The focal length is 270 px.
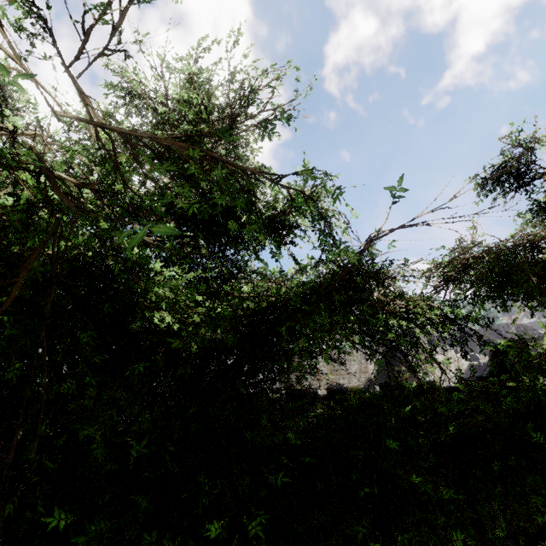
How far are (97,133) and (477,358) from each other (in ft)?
119

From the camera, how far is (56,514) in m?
1.45

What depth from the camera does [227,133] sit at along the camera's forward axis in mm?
1413

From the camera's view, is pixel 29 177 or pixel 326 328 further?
pixel 326 328

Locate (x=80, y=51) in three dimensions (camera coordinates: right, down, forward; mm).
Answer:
(-775, -892, 1100)

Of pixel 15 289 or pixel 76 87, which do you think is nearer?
pixel 15 289

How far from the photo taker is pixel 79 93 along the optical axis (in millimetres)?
1277

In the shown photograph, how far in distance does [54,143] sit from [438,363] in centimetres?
440

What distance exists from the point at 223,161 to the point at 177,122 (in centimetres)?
436

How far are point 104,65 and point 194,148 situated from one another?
3815mm

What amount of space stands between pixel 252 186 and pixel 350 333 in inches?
102

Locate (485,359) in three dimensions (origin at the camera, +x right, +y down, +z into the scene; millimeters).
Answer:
(21950, 8966, 28266)

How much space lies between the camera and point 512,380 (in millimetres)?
3824

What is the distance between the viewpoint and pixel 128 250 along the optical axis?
67 centimetres

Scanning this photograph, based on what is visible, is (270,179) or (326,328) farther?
(326,328)

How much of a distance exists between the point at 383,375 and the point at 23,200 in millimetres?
31062

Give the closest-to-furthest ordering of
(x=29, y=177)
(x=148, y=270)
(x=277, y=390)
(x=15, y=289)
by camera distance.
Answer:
(x=15, y=289) → (x=29, y=177) → (x=148, y=270) → (x=277, y=390)

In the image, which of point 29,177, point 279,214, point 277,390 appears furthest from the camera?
point 279,214

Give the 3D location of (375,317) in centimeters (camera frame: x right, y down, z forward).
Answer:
(123, 54, 327)

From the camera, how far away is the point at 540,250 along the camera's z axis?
366 centimetres

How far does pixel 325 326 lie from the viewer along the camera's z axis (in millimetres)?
2162

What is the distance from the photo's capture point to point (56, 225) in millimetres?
881

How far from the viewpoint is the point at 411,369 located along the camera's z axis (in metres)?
3.03
